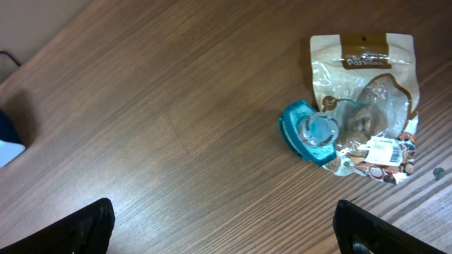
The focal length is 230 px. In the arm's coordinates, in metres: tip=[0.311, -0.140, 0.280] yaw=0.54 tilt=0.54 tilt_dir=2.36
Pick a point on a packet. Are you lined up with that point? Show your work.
Packet: pixel (364, 80)
Where the gripper would land: (250, 164)
Error right in the picture ≈ 0.168 m
Error up in the picture ≈ 0.125 m
Picture right, in the arm's axes = (cos(yaw), sin(yaw)) = (cos(0.54), sin(0.54)) = (0.858, 0.514)
Picture up, in the arm's axes = (-sin(yaw), cos(yaw)) = (-0.514, 0.858)
Move = error right × picture right + error up × picture up = 0.168 × (0.858, 0.514) + 0.125 × (-0.514, 0.858) = (0.080, 0.194) m
Target = tip + move = (0.311, -0.140) + (0.080, 0.194) = (0.391, 0.054) m
Length of the move = √(0.080² + 0.194²) = 0.210 m
Lined up (within 0.02 m)? 0.210 ≥ 0.02, so no
